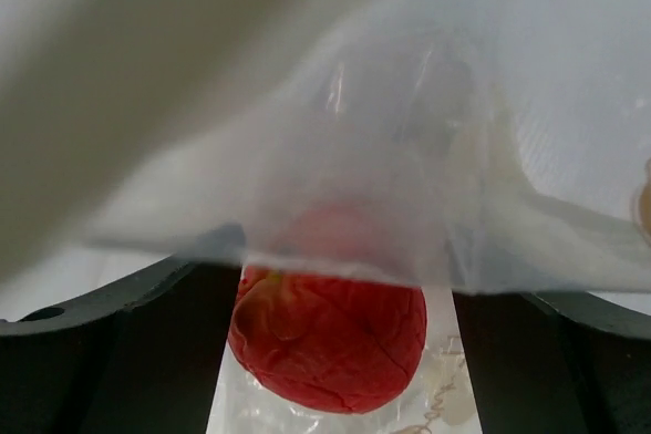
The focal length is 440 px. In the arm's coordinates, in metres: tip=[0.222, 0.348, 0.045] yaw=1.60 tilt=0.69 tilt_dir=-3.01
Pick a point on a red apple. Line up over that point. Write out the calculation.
Red apple: pixel (326, 345)
Where the gripper would land: (349, 212)
Offset right in the image ≈ -0.002 m
Offset up in the image ≈ -0.022 m
Image right, in the arm's axes = (cos(yaw), sin(yaw)) = (cos(1.60), sin(1.60)) = (-0.029, 1.000)
Image up, in the arm's axes = (-sin(yaw), cos(yaw)) = (-1.000, -0.029)
Move = offset right * image right + offset up * image up = -0.002 * (-0.029, 1.000) + (-0.022) * (-1.000, -0.029) = (0.022, -0.001) m
Goal = tip + move = (0.222, 0.348) + (0.022, -0.001) = (0.244, 0.347) m
Length of the move = sqrt(0.022^2 + (-0.001)^2) = 0.022 m
Lined up to begin with (within 0.02 m)? 0.022 >= 0.02, so no
